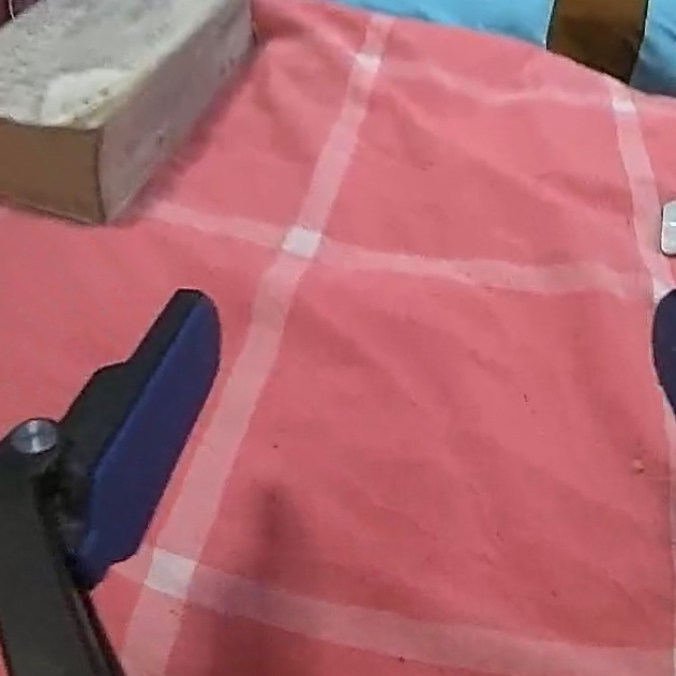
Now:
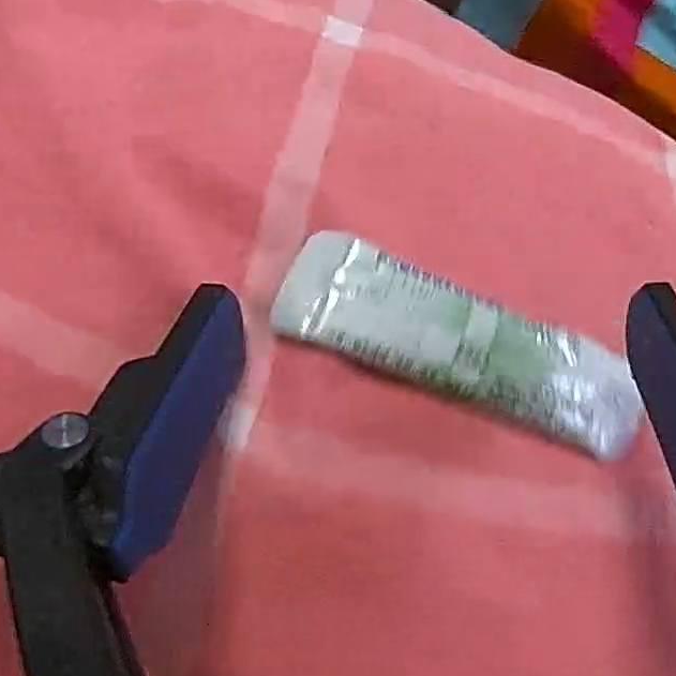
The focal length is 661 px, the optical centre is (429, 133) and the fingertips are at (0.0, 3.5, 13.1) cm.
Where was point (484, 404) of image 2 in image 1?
out of view
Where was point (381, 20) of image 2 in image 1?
[637, 98]
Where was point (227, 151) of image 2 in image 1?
[594, 171]
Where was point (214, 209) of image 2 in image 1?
[603, 201]
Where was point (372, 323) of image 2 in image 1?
out of view
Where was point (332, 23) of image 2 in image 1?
[614, 101]
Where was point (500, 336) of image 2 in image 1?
out of view
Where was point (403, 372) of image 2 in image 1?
out of view
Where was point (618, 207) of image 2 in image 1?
out of view
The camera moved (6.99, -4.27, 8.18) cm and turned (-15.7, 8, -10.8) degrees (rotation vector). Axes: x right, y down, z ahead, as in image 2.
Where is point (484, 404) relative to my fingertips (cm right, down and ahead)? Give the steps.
Match in image 1: out of view, so can't triangulate
Estimated depth ≈ 11.7 cm
Right of the camera ≈ 1.0 cm
Down from the camera ≈ 5.1 cm
From the fingertips = (right, down, depth) - fingertips = (1.0, 5.1, 11.7) - (0.0, 3.5, 13.1) = (1.0, 1.6, -1.4) cm
Is that point where the fingertips would close? maybe
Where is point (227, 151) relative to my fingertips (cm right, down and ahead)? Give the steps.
Match in image 1: (594, 171)
Lens distortion: small
Corrected for the turn = (594, 171) rotated by (15.7, -8, 10.8) degrees = (508, 11)
Disparity in x = 508 - 227 = 281 px
Pixels from centre = 508 - 429 = 79 px
Depth = (focal length × move right - pixels from centre × move ahead) / disparity = (661 × 6.99 - 79 × 8.18) / 281 = (4620.39 - 646.22) / 281 = 3974.17 / 281 = 14.1 cm
Right of the camera = (x - centre x) × depth / focal length = (227 - 429) × 14.1 / 661 = -4.3 cm
Down from the camera = (y - centre y) × depth / focal length = (151 - 133) × 14.1 / 661 = 0.4 cm
From the fingertips = (right, down, depth) - fingertips = (-4.3, 0.4, 14.1) - (0.0, 3.5, 13.1) = (-4.3, -3.1, 1.0) cm
Is that point where the fingertips would close? no
